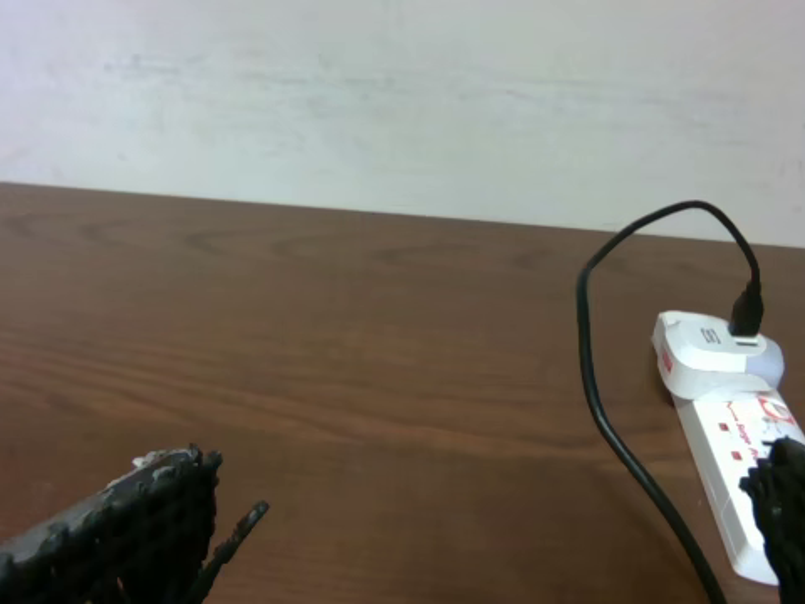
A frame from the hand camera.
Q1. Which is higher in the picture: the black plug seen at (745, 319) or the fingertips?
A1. The black plug seen at (745, 319) is higher in the picture.

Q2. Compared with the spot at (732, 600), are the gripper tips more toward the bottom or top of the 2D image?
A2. The gripper tips are nearer the top of the 2D image than the spot at (732, 600).

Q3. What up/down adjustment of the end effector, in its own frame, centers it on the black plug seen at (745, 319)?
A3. Shift 7.9 cm down.

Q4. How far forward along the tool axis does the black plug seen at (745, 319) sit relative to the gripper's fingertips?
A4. The black plug seen at (745, 319): 23.0 cm.

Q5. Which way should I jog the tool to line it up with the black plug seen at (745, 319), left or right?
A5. Right, that's it.

